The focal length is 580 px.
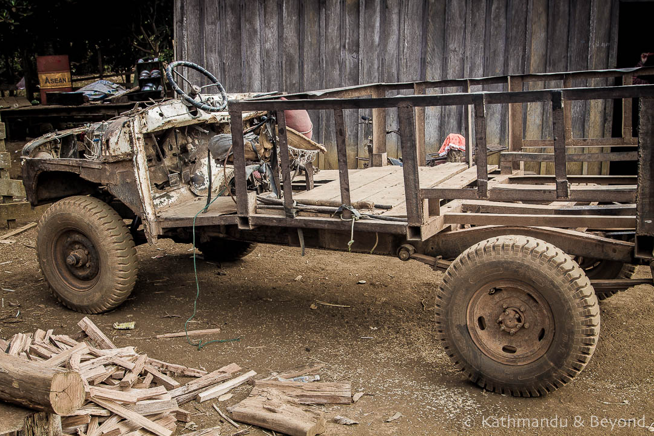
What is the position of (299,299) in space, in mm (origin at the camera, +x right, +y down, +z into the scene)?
(-270, 795, 5688)

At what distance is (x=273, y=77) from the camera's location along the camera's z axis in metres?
9.03

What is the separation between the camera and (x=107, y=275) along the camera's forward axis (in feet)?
16.7

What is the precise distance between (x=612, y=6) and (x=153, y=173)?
5.88 m

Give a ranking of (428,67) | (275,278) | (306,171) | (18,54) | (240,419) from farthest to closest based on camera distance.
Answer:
(18,54) > (428,67) > (275,278) > (306,171) > (240,419)

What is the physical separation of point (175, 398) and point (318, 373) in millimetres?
989

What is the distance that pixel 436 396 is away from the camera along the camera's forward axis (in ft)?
12.3

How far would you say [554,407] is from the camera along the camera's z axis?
3512 mm

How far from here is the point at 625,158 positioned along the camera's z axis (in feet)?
15.5

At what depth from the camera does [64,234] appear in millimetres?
5383

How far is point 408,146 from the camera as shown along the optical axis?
12.3 feet

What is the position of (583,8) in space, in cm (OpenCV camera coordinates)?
(323, -264, 732)

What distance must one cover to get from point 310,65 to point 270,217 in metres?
4.94

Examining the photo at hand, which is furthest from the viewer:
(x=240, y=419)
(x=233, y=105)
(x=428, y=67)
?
(x=428, y=67)

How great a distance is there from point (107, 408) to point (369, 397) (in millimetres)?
1619

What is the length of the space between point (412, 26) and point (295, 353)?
537 centimetres

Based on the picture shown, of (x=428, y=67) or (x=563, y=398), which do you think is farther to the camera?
(x=428, y=67)

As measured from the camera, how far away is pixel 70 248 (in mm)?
5371

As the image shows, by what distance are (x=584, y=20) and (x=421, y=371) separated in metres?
5.47

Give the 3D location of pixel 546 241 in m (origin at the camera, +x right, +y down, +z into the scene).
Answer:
(1.45, 0.15, 3.84)

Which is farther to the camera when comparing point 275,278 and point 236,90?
point 236,90

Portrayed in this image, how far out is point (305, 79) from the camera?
880 centimetres

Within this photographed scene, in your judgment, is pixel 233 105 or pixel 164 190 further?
pixel 164 190
